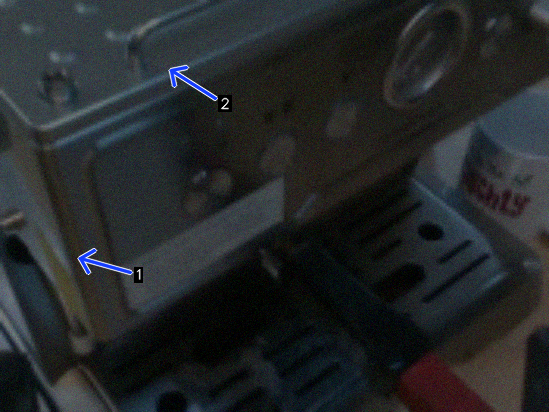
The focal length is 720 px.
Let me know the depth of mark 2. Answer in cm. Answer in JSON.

{"answer_cm": 20.6}

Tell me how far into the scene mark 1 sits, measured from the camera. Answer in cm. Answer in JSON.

{"answer_cm": 22.4}

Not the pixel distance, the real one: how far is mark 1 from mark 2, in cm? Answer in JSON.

{"answer_cm": 6.6}

